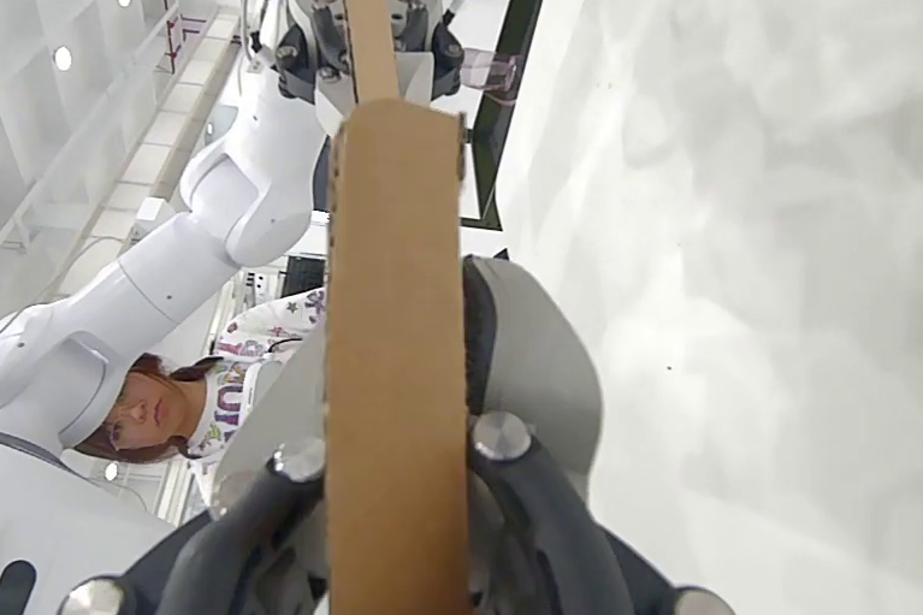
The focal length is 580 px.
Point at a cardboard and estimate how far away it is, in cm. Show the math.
Pixel: (395, 401)
Edge pixels: (327, 293), (461, 290)
Apparent size = √((461 − 327)² + (293 − 290)²) = 134 px
True size ≈ 2.1 cm
Depth = focal length × true size ÷ apparent size = 580 × 2.1 ÷ 134 = 9.1 cm
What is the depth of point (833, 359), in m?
0.209
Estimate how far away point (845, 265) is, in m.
0.206
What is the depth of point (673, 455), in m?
0.313
